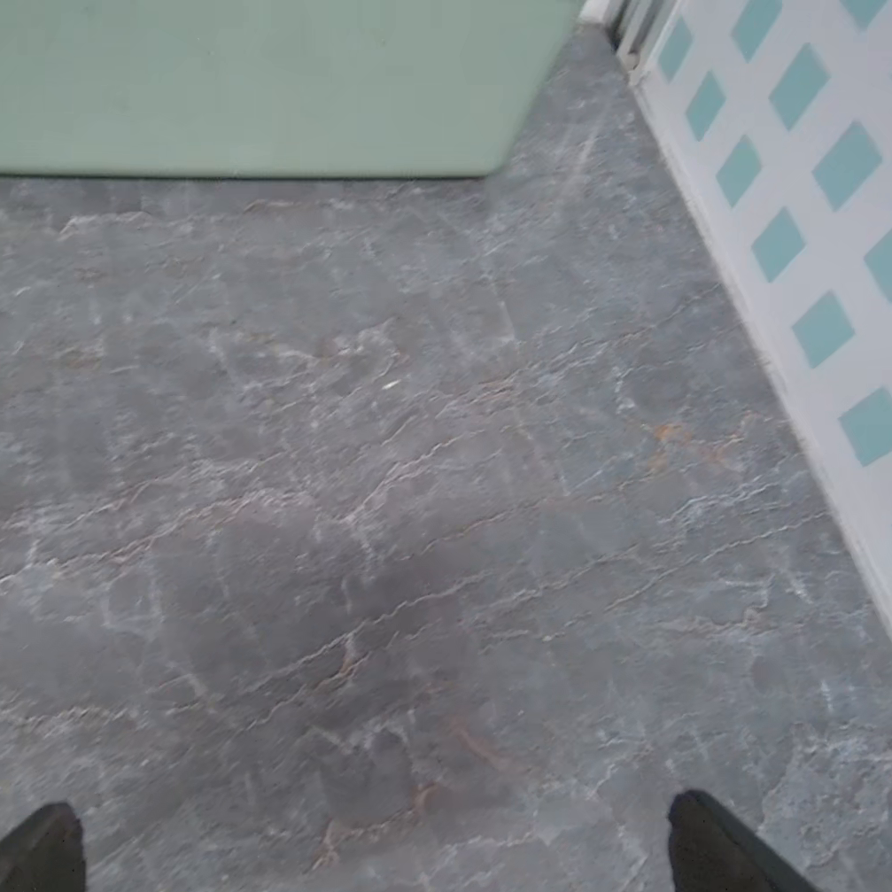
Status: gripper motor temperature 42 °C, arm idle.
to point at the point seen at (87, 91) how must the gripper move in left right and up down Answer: 4.6in left and 4.8in up
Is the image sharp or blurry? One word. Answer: Blurry
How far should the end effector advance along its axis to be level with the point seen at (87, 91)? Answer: 8.7in
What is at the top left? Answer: A flat, pale green panel
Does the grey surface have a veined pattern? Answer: Yes, it has marble-like veins
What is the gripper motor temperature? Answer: 42 °C
